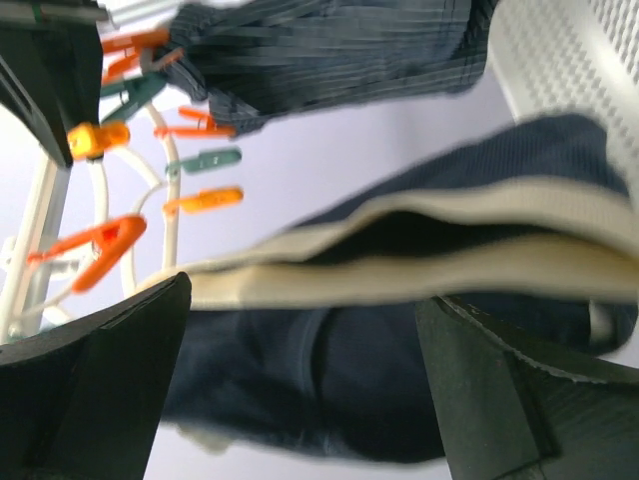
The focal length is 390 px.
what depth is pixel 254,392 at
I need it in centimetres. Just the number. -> 18.8
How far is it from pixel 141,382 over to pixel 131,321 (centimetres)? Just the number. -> 2.0
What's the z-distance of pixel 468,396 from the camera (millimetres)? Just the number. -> 98
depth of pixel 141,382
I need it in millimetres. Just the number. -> 110
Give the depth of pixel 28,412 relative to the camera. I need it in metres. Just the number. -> 0.068
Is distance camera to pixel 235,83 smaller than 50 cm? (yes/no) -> Yes.
